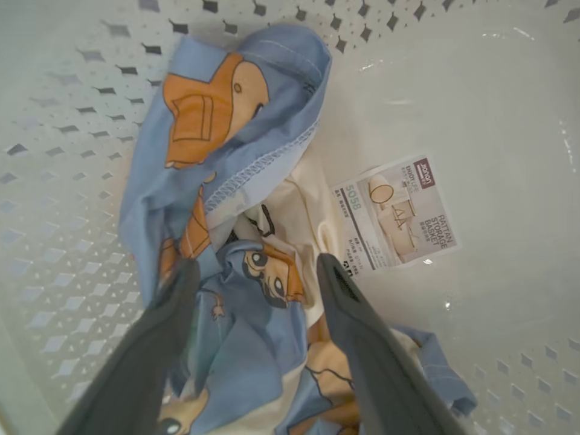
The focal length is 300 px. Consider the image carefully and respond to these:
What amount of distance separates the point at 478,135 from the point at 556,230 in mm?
55

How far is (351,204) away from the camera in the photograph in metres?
0.156

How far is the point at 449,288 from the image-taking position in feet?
0.512

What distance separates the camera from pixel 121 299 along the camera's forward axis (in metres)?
0.149

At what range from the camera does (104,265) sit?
142mm

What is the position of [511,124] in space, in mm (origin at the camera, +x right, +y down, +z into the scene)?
(98, -41, 135)

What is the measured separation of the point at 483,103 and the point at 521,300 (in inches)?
3.77

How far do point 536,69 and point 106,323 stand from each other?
227 millimetres

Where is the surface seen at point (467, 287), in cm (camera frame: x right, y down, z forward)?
(8.8, 3.5, 15.4)

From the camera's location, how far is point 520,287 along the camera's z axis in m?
0.148

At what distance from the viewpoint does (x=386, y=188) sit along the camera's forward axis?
6.00 inches

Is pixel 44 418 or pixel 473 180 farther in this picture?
pixel 473 180

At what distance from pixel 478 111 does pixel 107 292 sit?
198 mm

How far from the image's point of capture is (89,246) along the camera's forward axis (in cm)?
13.6

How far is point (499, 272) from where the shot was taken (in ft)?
0.490
